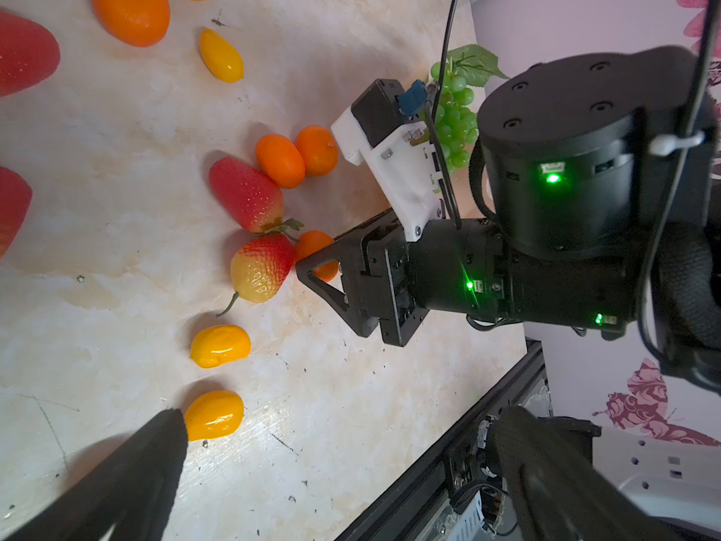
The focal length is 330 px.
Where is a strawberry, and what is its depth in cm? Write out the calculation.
Position in the image: (263, 260)
Opposite edges: (230, 270), (283, 282)
Apparent size = sqrt((283 - 230)^2 + (282 - 270)^2) = 54 px
Physical size: about 3.7 cm
Depth = focal length * physical size / apparent size = 330 * 3.7 / 54 = 22.6 cm
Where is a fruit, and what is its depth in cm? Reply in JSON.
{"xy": [131, 2], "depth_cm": 19.6}
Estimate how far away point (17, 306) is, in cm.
16.5
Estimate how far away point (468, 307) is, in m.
0.195
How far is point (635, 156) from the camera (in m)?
0.114
